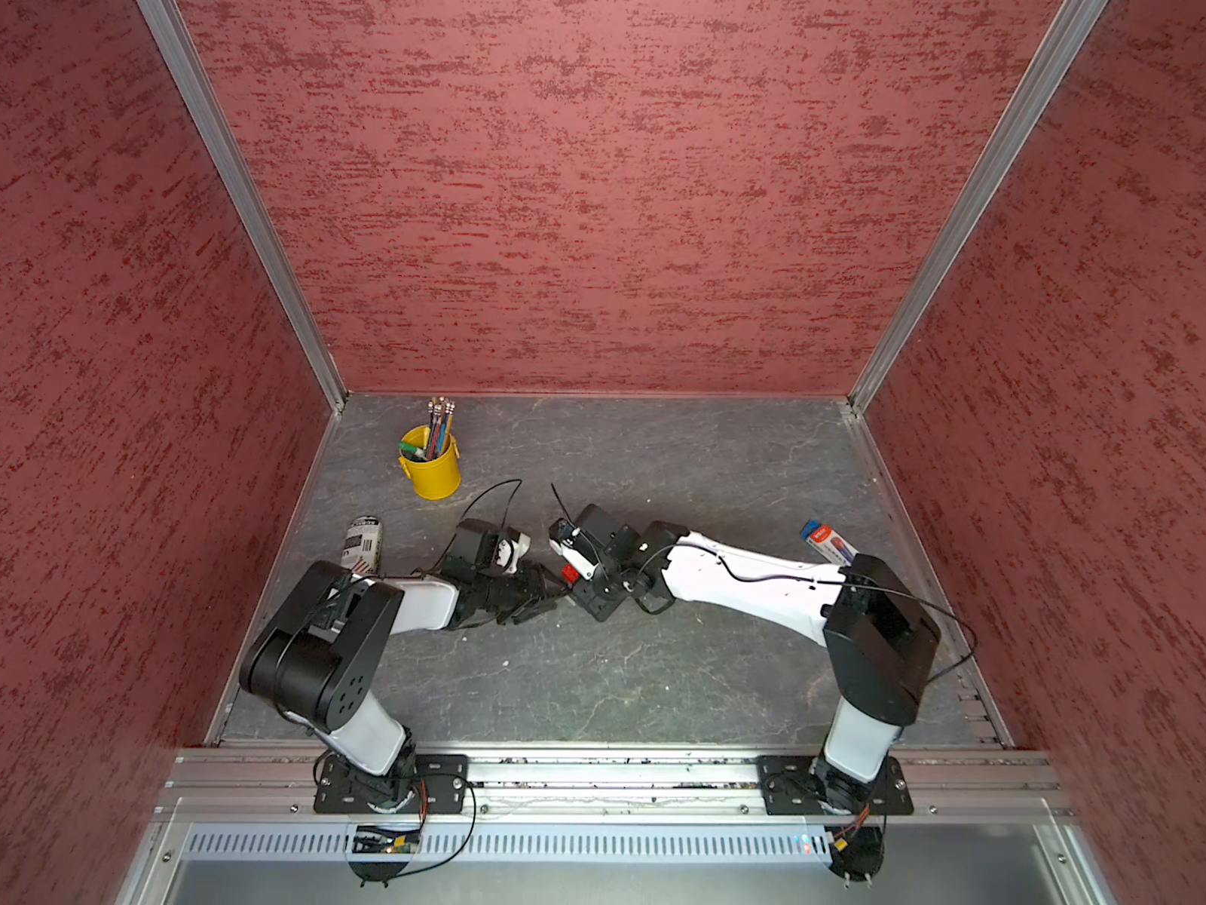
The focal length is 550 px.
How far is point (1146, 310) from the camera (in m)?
0.647
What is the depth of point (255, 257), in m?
0.958
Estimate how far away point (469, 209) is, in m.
0.924
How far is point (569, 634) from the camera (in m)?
0.896
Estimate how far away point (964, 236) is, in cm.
94.5
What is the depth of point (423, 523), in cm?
102.8
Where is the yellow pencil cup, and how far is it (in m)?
(433, 477), 1.010 m
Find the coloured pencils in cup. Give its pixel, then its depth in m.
(441, 411), 0.970 m
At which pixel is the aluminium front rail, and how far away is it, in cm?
(591, 782), 76.8 cm
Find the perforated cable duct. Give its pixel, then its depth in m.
(439, 845), 0.717 m
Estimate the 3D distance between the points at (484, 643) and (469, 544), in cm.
21.3
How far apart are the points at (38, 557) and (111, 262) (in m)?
0.351
